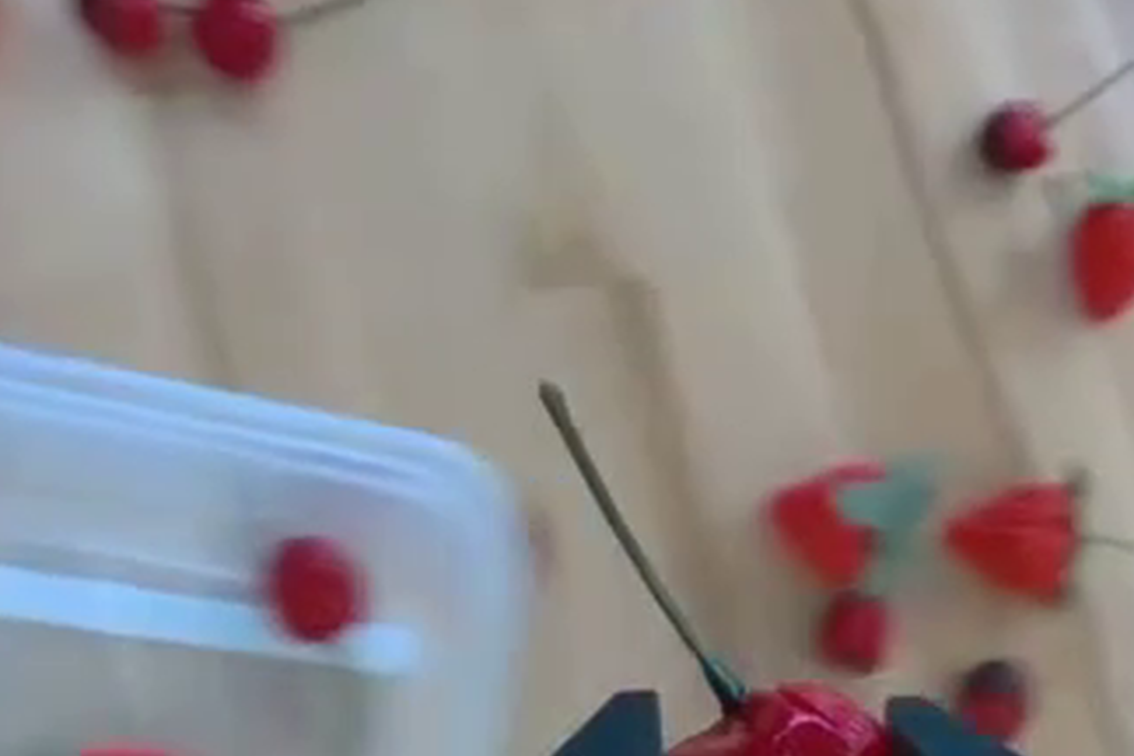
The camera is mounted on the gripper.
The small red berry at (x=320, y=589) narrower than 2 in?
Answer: Yes.
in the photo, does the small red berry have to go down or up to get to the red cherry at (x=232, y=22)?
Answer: up
